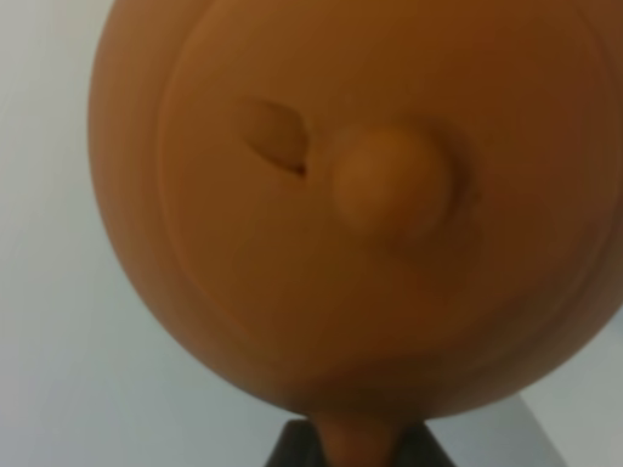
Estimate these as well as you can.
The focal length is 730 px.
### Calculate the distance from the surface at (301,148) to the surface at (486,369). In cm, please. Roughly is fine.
approximately 5 cm

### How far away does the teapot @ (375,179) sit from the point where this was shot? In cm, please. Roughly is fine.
approximately 10 cm

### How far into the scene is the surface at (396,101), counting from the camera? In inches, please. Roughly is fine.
approximately 4 in

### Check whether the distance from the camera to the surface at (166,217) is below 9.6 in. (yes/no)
yes

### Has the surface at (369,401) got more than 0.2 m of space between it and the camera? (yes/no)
no

